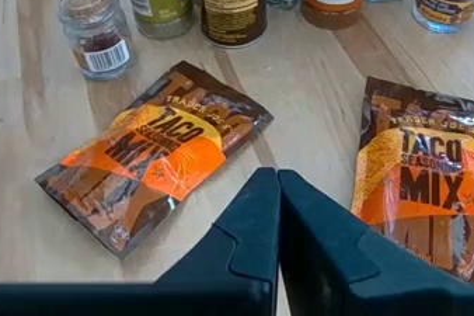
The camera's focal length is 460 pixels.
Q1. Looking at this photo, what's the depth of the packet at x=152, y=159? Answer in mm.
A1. ~253 mm

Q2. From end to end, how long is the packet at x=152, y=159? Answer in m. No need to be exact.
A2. ~0.12 m

